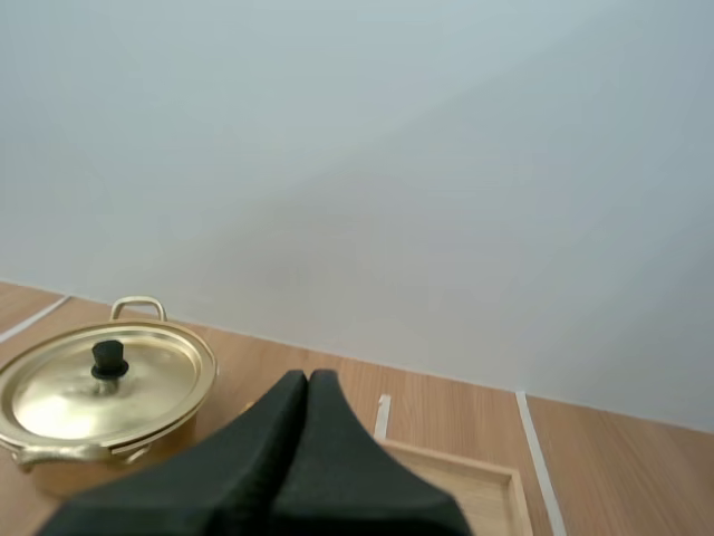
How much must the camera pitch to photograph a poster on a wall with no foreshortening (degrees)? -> 24 deg
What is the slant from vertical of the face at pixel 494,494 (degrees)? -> 88 deg
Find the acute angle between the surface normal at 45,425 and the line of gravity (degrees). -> 7 deg
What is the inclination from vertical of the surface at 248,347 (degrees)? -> 90 deg
